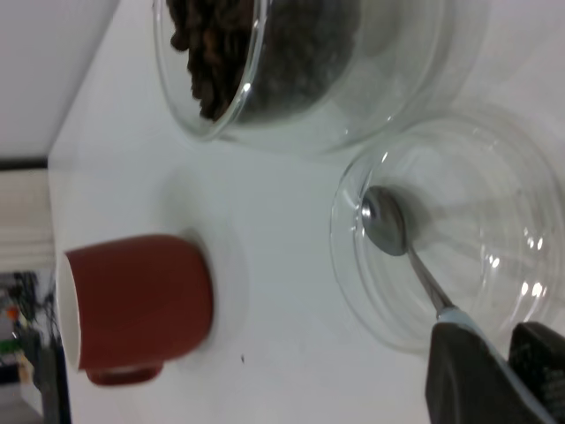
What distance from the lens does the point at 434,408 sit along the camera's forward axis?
4.83 inches

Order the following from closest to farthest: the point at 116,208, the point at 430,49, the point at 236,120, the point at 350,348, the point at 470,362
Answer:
the point at 470,362 → the point at 236,120 → the point at 430,49 → the point at 350,348 → the point at 116,208

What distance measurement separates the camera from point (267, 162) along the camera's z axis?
0.297 metres

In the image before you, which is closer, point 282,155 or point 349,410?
point 349,410

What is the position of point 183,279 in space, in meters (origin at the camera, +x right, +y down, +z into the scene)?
(-0.063, 0.041, 0.355)

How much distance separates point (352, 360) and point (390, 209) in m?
0.078

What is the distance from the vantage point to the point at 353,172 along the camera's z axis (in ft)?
0.765

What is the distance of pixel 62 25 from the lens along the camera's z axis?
0.548m

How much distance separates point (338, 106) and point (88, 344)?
20.7 centimetres

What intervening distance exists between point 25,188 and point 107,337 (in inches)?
27.48

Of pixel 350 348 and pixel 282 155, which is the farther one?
pixel 282 155

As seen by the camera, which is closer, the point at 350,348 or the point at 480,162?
the point at 480,162

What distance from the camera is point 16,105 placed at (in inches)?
28.53

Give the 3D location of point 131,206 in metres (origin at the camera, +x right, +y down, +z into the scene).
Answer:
(-0.141, -0.010, 0.519)

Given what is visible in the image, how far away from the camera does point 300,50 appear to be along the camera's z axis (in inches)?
6.20

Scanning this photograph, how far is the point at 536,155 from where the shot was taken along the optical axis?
0.531ft

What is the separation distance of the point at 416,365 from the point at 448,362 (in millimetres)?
110

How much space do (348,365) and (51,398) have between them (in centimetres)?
133.5

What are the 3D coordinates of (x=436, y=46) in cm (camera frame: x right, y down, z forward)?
(5.5, -6.0, 18.9)

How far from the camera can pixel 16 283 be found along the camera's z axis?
204.0 centimetres

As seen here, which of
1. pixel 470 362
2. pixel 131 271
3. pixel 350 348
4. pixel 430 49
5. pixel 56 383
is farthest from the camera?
pixel 56 383

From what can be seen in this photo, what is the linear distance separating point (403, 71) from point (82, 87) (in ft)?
1.827

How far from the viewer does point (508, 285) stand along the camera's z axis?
0.567 ft
